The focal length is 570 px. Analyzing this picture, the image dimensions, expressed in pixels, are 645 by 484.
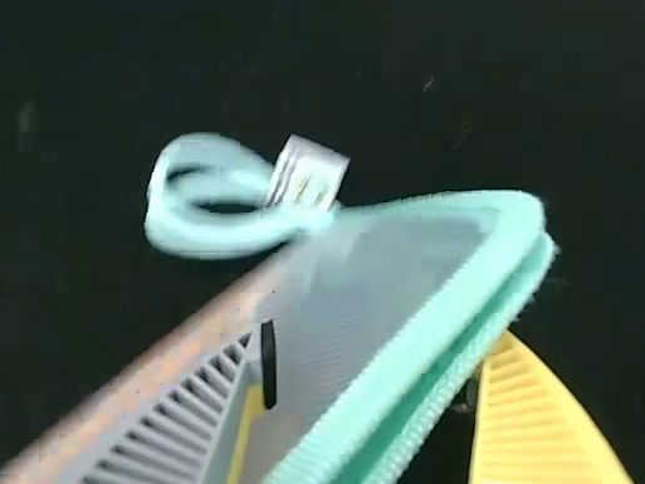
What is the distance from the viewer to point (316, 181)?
28.0 centimetres

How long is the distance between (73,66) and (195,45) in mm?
63

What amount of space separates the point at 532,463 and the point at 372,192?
0.684 feet

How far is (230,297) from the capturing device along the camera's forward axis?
24.9cm

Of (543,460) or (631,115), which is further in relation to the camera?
(631,115)

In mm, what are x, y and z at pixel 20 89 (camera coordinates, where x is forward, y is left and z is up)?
(274, 146, 73)

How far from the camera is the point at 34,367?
0.224 m

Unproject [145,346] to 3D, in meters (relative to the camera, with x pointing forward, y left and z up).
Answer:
(0.235, 0.074, -0.043)

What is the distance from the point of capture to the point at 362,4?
0.344 m

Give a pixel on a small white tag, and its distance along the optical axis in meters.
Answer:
(307, 175), 0.280 meters

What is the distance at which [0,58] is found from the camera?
0.916 feet

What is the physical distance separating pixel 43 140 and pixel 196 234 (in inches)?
3.40

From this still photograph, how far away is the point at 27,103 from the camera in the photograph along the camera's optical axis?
27.2 centimetres

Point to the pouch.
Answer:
(384,277)

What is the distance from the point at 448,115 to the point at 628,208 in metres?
0.111

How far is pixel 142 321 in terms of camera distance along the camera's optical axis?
24.0 cm

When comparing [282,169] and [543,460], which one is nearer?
[543,460]

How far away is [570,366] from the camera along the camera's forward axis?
272 millimetres
